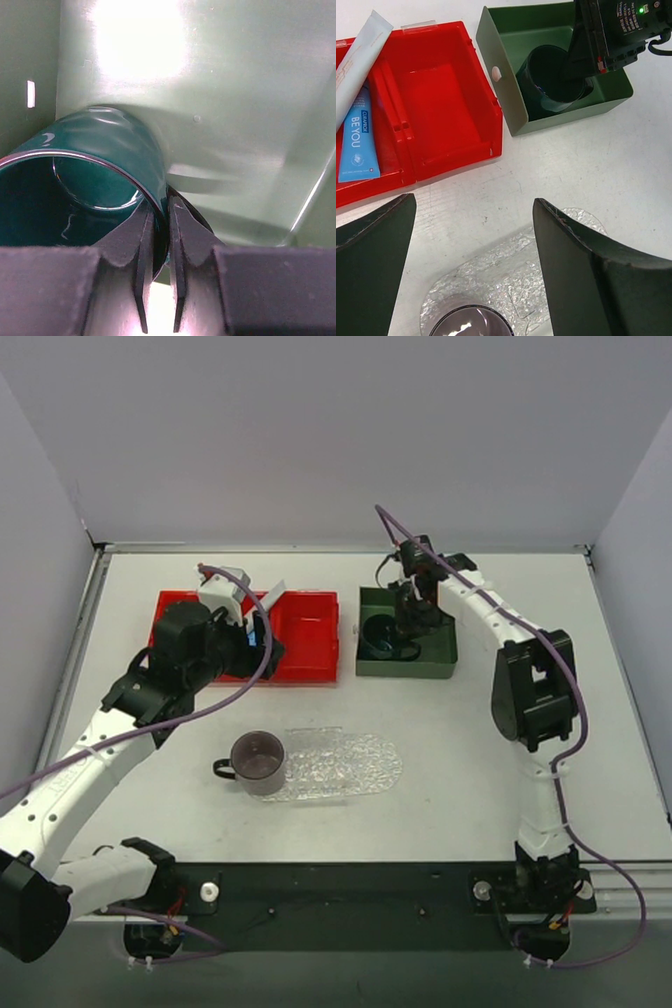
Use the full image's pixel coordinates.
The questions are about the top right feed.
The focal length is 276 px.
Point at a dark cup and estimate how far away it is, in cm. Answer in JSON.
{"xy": [470, 323], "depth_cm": 27.5}
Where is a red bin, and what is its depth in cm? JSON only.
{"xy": [449, 105], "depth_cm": 40.7}
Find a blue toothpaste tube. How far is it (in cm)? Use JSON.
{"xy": [357, 143], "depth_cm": 32.4}
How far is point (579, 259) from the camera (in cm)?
7.7
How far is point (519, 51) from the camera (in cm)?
46.1
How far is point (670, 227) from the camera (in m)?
0.446
